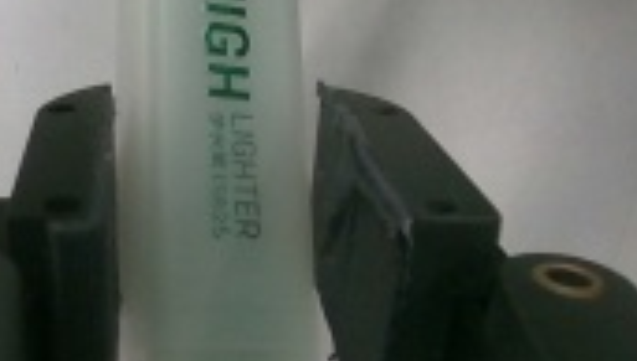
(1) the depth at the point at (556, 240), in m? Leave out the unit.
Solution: 0.188
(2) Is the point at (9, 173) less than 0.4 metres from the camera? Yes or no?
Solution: Yes
